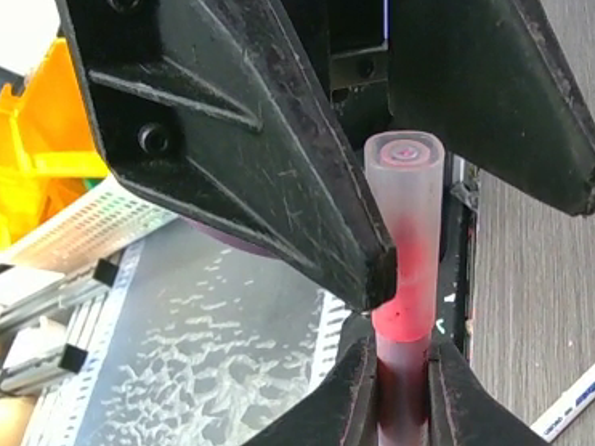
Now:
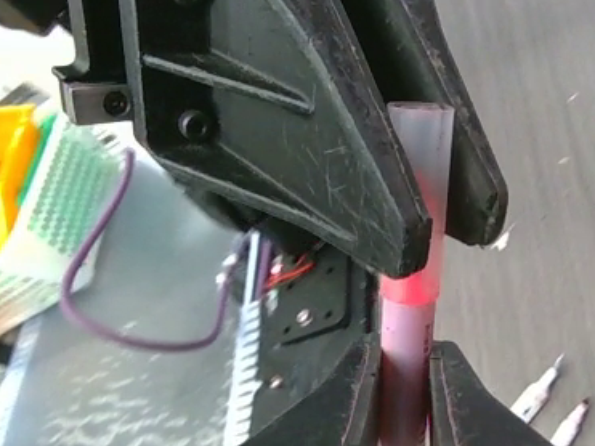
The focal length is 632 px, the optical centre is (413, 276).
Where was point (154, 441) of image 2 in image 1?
[243, 363]
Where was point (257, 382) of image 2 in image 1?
[347, 310]
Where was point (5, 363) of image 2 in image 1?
[110, 283]
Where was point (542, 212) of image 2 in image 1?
out of view
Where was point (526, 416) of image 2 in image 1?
out of view
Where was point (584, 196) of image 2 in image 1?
out of view
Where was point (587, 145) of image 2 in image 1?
out of view
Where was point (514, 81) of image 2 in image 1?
out of view
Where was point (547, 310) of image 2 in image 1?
out of view
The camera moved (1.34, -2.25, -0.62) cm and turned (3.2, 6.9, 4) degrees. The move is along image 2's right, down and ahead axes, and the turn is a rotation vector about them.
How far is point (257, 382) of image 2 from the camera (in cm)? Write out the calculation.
In image 1: (347, 310)
Lens distortion: small
Without the rotation = (347, 310) rotated by (-3.2, -6.9, -4) degrees = (272, 354)
Shift in y = 354 − 382 = -28 px
Pixels from centre = 354 − 276 = 78 px
Depth = (focal length × move down − pixels from centre × move ahead) / shift = (632 × (-2.25) − 78 × (-0.62)) / (-28) = (-1422 − (-48.36)) / (-28) = -1373.64 / (-28) = 49.1 cm
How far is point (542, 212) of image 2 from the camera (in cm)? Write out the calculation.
In image 1: out of view, so can't triangulate
Estimated depth ≈ 41.9 cm
